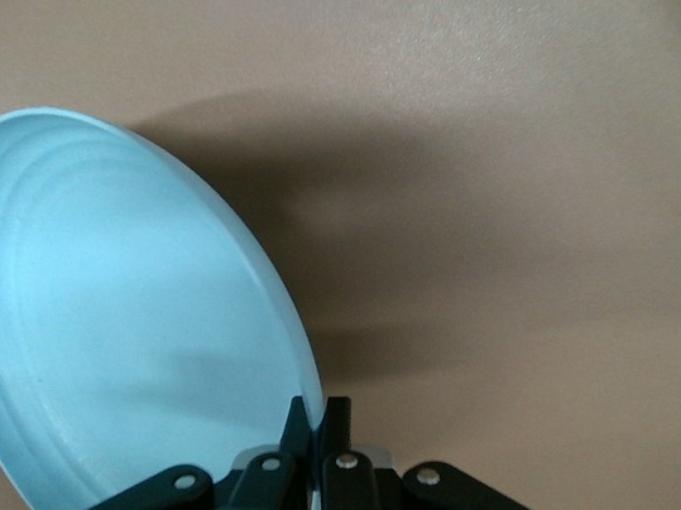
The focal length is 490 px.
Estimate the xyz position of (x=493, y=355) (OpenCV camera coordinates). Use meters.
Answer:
(0.073, 0.048, 0.234)

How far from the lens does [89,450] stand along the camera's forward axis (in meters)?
0.237

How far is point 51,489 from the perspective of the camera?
0.764 feet

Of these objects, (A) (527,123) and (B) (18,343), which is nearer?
(A) (527,123)

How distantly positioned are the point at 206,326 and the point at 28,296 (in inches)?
3.62

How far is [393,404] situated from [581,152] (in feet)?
0.484

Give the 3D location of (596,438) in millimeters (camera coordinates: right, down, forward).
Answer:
(129, 92, 242)

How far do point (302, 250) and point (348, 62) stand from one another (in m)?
0.085

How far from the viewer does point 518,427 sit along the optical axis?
0.800 ft

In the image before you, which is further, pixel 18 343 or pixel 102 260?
pixel 18 343

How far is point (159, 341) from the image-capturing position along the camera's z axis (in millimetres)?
210

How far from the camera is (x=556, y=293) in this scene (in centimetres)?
22.2

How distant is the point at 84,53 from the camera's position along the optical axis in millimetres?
210

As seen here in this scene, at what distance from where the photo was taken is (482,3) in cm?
19.0

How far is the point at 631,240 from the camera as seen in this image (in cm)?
21.2

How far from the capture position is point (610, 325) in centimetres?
22.4

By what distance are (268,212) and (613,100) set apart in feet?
0.507

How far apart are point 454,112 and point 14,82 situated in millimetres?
193

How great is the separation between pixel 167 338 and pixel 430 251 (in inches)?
4.72

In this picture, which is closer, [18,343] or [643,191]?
[643,191]

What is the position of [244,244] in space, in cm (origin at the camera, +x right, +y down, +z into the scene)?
(-2.8, -0.3, 14.5)
